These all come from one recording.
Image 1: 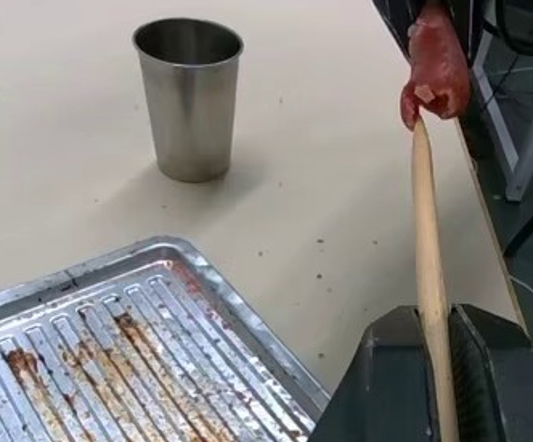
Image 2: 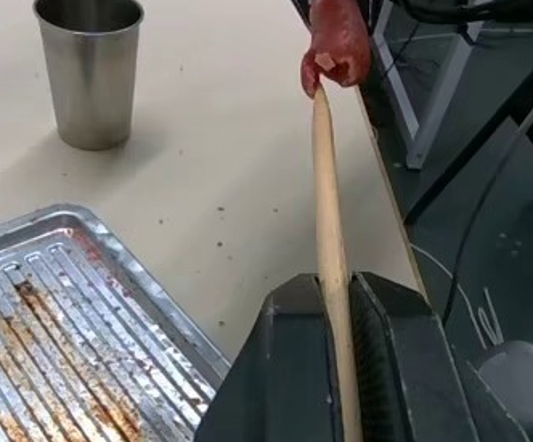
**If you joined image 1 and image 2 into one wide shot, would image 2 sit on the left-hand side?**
no

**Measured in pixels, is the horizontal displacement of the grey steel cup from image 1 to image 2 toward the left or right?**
left

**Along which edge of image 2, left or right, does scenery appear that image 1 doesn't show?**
right

